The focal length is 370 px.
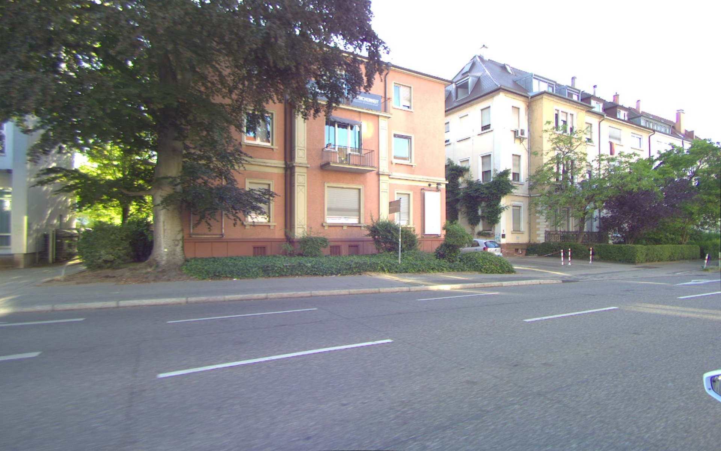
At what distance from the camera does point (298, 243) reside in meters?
16.7

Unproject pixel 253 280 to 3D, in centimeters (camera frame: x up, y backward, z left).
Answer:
(-155, -1141, 339)

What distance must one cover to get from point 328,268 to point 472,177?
1871cm

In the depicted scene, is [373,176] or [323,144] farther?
[373,176]

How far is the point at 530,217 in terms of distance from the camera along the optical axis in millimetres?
28583

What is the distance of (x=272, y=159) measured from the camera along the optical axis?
18392 millimetres

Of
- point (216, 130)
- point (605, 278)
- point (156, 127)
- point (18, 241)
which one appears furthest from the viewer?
point (18, 241)

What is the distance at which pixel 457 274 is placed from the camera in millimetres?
13778

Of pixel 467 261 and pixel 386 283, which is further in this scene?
pixel 467 261

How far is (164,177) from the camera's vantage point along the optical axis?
42.2ft

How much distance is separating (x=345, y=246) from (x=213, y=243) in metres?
6.58

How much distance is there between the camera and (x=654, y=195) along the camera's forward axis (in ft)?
72.4

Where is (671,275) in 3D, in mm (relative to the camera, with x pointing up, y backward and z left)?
(-1809, -14685, -12246)

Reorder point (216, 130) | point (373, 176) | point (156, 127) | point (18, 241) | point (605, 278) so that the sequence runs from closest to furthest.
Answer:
point (216, 130), point (156, 127), point (605, 278), point (18, 241), point (373, 176)

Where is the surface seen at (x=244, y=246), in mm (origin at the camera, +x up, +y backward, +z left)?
(-849, -17772, 5696)

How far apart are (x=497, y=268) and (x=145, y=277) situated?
13815mm

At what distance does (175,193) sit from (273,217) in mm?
6741

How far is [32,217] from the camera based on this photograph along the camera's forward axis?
16.6 metres

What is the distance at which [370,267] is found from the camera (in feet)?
49.2

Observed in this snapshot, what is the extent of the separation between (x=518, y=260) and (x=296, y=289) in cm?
1537

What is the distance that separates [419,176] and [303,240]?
972cm

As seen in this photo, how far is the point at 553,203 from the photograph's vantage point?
23.3 m

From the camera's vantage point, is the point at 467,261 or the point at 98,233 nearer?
the point at 98,233
